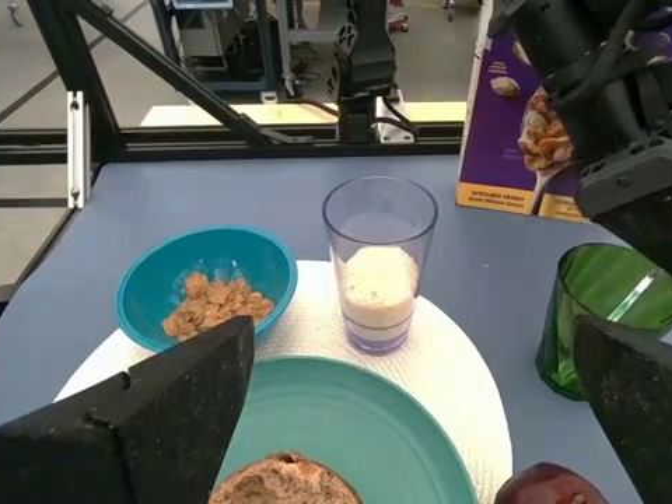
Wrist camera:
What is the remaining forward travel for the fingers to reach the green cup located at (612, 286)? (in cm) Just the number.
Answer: 23.7
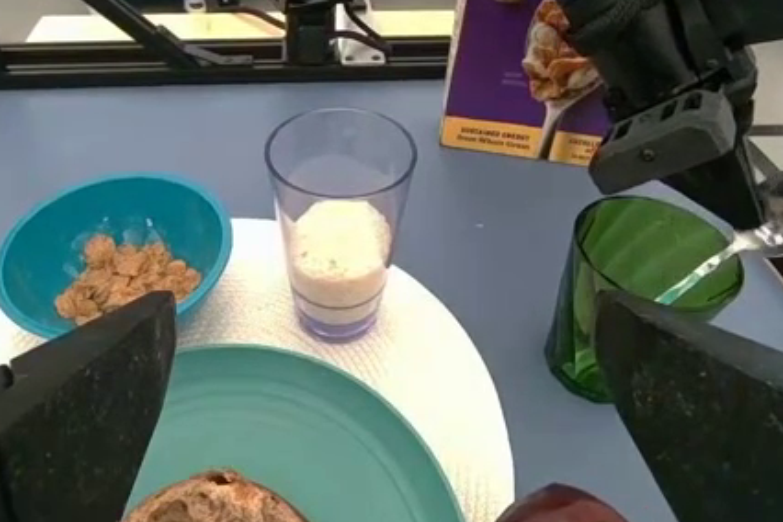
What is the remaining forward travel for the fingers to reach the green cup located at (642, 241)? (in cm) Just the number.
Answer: 23.8
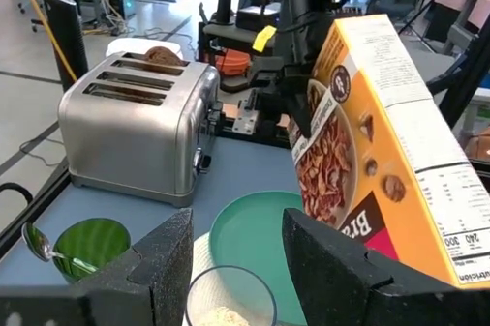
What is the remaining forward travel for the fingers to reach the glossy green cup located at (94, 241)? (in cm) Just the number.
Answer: 25.1
